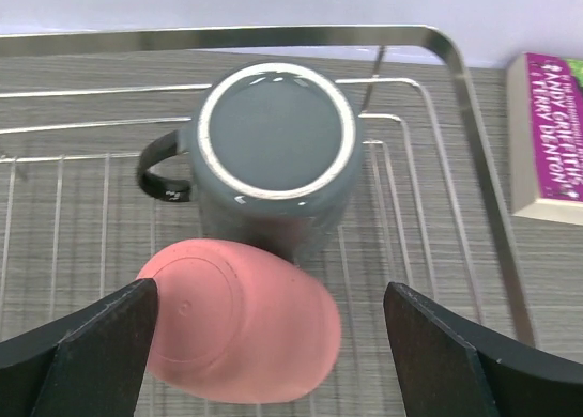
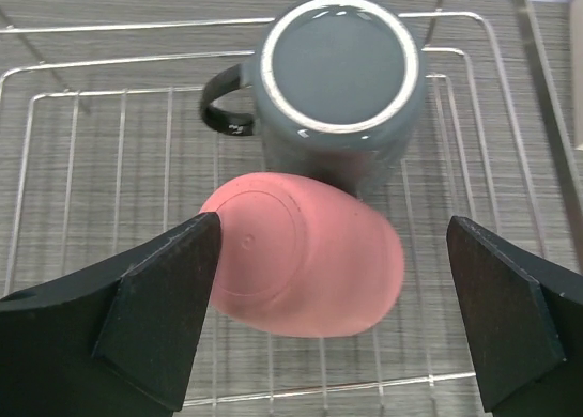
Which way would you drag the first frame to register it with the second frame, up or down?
Up
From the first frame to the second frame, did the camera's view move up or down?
Down
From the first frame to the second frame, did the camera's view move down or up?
Down
